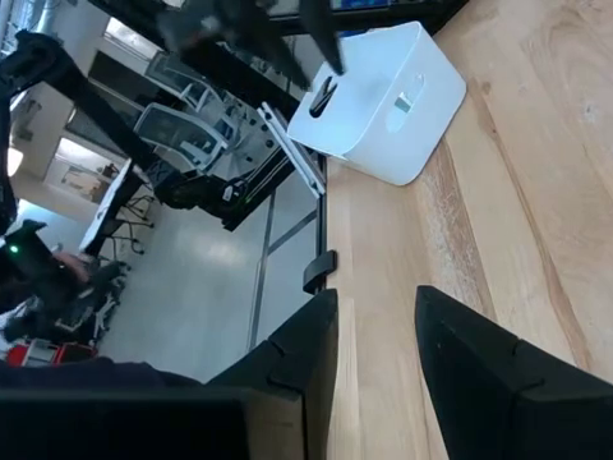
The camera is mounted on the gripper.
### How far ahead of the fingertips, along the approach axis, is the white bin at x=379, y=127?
For the fingertips to be even with the white bin at x=379, y=127, the arm must advance 0.285 meters.

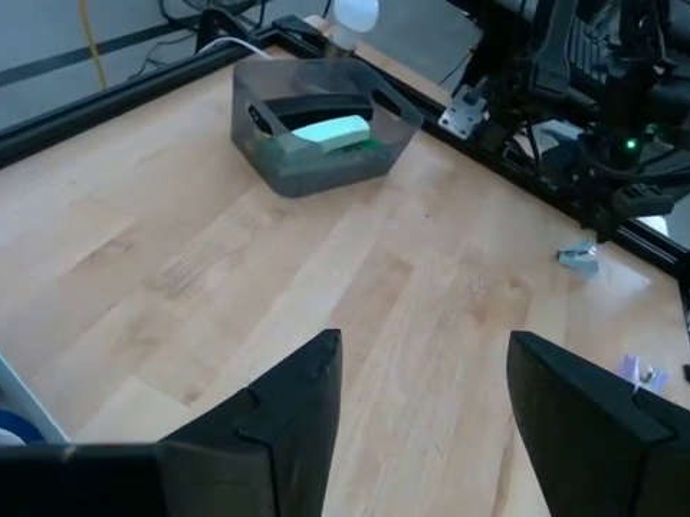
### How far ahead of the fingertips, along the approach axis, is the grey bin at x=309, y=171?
For the fingertips to be even with the grey bin at x=309, y=171, the arm must advance 0.401 meters.

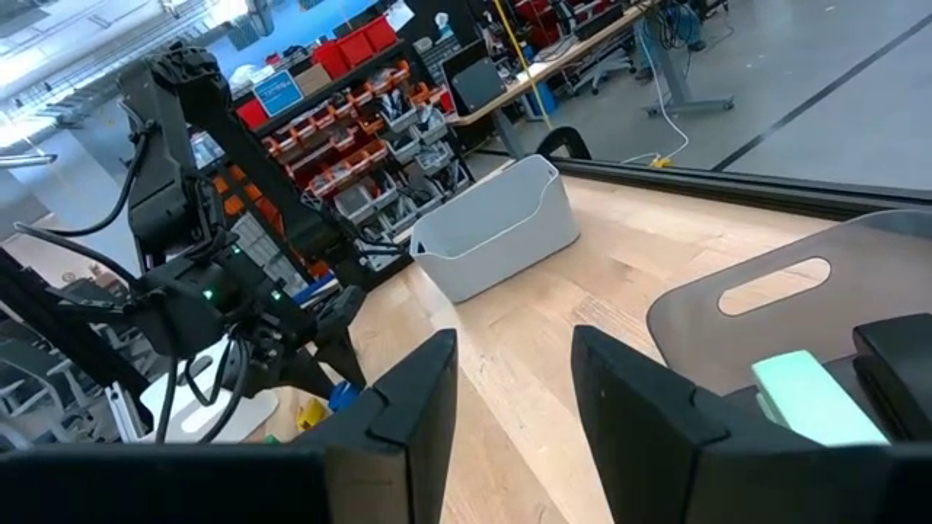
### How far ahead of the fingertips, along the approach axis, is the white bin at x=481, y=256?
For the fingertips to be even with the white bin at x=481, y=256, the arm must advance 0.411 meters.

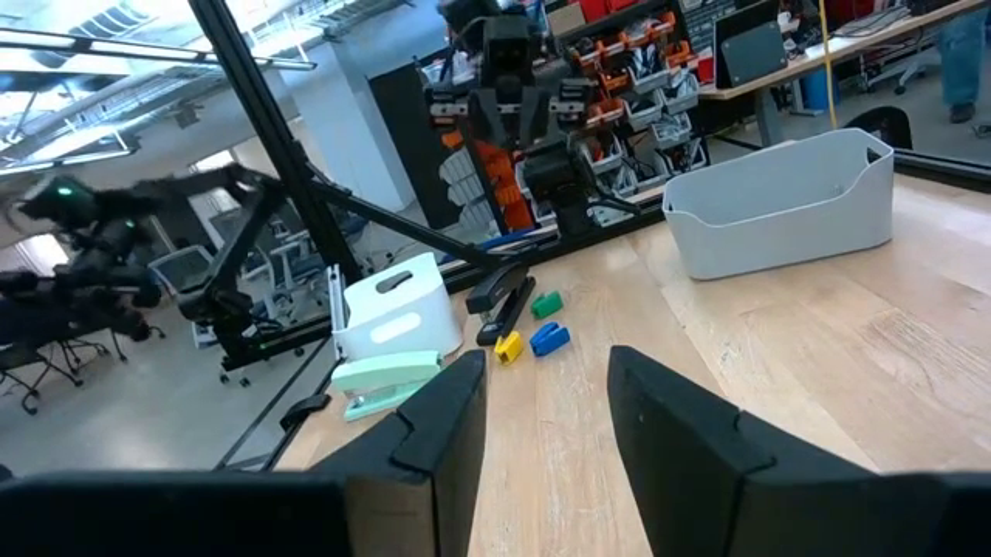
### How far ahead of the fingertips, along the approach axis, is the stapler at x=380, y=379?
For the fingertips to be even with the stapler at x=380, y=379, the arm must advance 0.346 meters.

